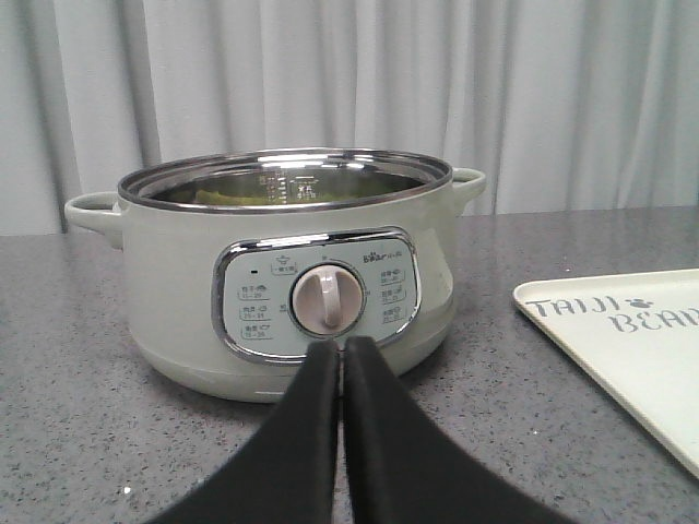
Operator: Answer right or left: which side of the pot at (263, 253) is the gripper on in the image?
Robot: right
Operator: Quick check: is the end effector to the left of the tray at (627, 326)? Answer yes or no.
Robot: yes
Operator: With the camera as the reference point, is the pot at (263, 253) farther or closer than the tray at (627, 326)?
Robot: closer
